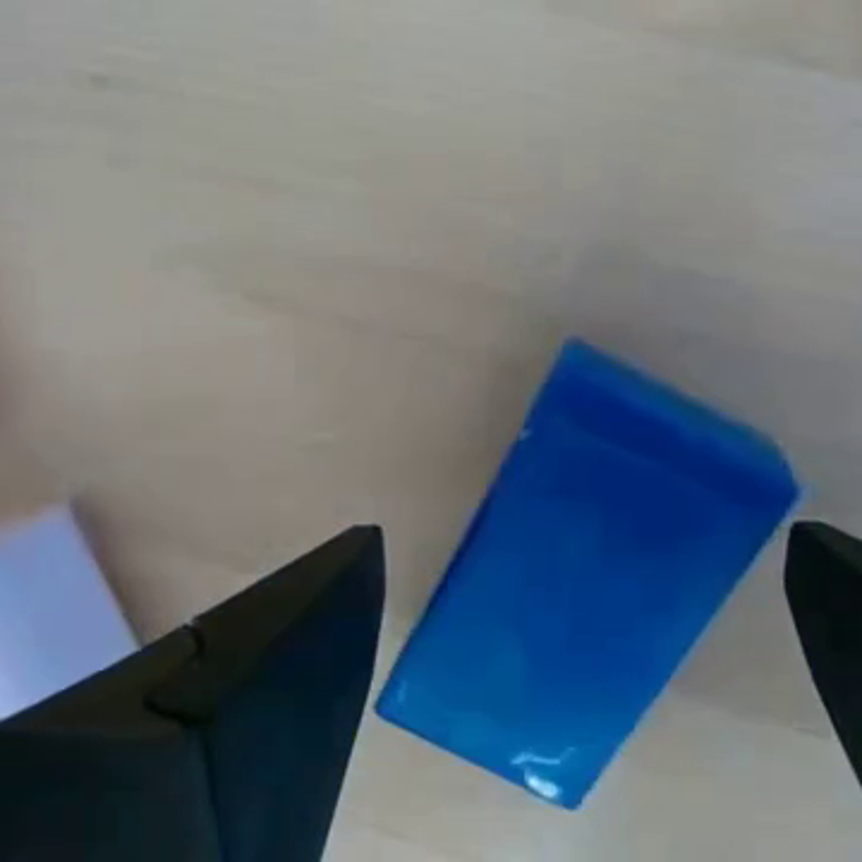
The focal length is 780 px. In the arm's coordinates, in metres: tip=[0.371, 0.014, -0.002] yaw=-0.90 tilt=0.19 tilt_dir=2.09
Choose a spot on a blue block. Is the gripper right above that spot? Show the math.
Blue block: at (587, 563)
Where the gripper would land: (596, 558)
Offset right in the picture ≈ -0.001 m
Offset up in the picture ≈ 0.001 m
Picture right, in the arm's axes = (cos(yaw), sin(yaw)) = (cos(-0.90), sin(-0.90)) = (0.622, -0.783)
Picture up, in the arm's axes = (-sin(yaw), cos(yaw)) = (0.783, 0.622)
Move = offset right × picture right + offset up × picture up = -0.001 × (0.622, -0.783) + 0.001 × (0.783, 0.622) = (0.000, 0.001) m
New position = tip + move = (0.371, 0.014) + (0.000, 0.001) = (0.371, 0.015) m
Distance to move = √(0.000² + 0.001²) = 0.001 m
Lined up (within 0.02 m)? 0.001 < 0.02, so yes
